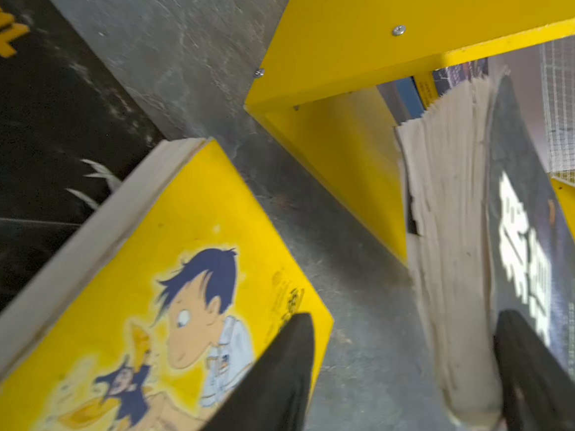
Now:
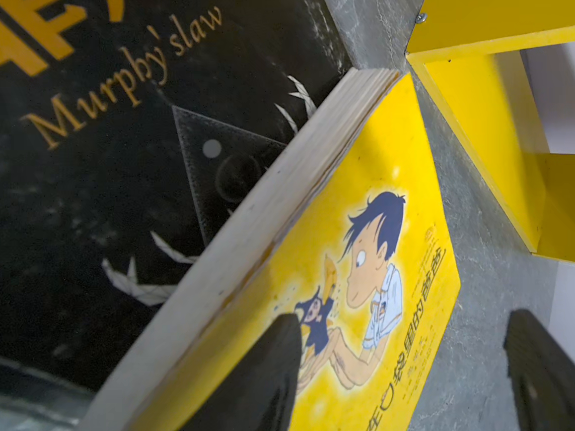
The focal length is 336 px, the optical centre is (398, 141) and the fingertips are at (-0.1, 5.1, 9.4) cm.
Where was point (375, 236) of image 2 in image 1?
[201, 293]
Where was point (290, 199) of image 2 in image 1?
[71, 278]
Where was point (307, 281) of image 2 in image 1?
[108, 354]
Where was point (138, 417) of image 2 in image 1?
out of view
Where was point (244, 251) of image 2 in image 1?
[13, 340]
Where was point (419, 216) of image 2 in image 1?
[260, 264]
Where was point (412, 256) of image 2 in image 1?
[257, 303]
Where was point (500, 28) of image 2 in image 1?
[321, 81]
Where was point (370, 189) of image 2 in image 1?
[183, 251]
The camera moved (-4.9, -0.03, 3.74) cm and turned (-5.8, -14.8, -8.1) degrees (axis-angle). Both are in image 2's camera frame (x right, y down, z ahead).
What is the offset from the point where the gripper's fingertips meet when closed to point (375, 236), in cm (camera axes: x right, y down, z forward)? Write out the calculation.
Match in image 1: (201, 293)
Lens distortion: small
Corrected for the turn = (201, 293) rotated by (5.8, 14.8, 8.1) degrees = (295, 221)
Shift in x = 295 - 375 = -80 px
Pixels from centre = 295 - 398 = -103 px
Depth = (focal length * move right - pixels from centre * move ahead) / shift = (336 * (-4.9) - (-103) * 3.74) / (-80) = (-1646.4 - (-385.22)) / (-80) = -1261.18 / (-80) = 15.8 cm
Right of the camera ≈ -1.1 cm
Down from the camera ≈ 4.2 cm
Offset = (right, down, depth) - fingertips = (-1.1, 4.2, 15.8) - (-0.1, 5.1, 9.4) = (-1.0, -0.9, 6.4) cm
Between the fingers? no
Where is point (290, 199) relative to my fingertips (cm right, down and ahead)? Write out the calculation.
Match in image 1: (71, 278)
Lens distortion: small
Corrected for the turn = (71, 278) rotated by (5.8, 14.8, 8.1) degrees = (204, 187)
Shift in x = 204 - 290 = -86 px
Pixels from centre = 204 - 398 = -194 px
Depth = (focal length * move right - pixels from centre * move ahead) / shift = (336 * (-4.9) - (-194) * 3.74) / (-86) = (-1646.4 - (-725.56)) / (-86) = -920.84 / (-86) = 10.7 cm
Right of the camera ≈ -3.5 cm
Down from the camera ≈ 1.7 cm
Offset = (right, down, depth) - fingertips = (-3.5, 1.7, 10.7) - (-0.1, 5.1, 9.4) = (-3.4, -3.4, 1.3) cm
Between the fingers? no
